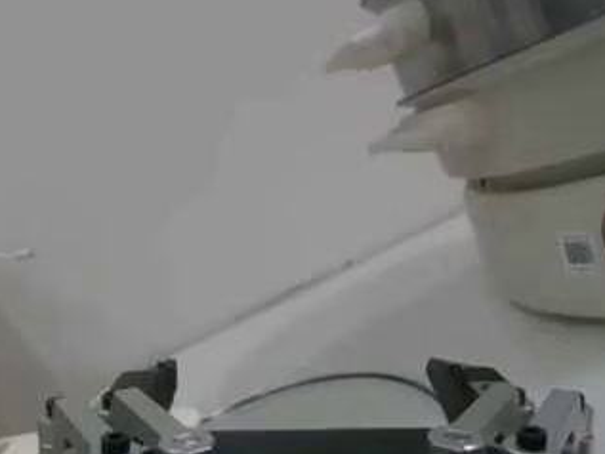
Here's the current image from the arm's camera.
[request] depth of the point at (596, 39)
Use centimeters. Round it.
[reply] 28 centimeters
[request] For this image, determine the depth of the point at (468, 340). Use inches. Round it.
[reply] 17 inches
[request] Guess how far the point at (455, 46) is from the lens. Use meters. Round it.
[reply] 0.33 meters
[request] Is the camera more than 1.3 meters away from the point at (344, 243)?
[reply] No
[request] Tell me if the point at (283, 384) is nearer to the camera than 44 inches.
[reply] Yes
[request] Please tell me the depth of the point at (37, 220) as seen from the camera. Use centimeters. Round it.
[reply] 72 centimeters
